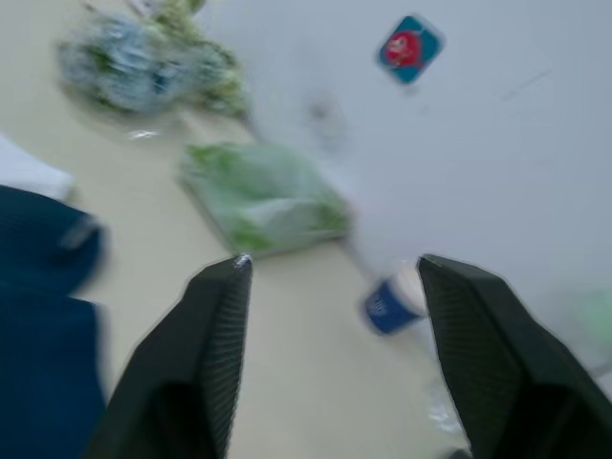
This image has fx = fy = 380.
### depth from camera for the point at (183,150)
494mm

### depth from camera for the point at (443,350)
89mm

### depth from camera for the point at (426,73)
529mm

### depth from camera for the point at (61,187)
321mm

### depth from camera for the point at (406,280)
479mm

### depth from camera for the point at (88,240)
290mm

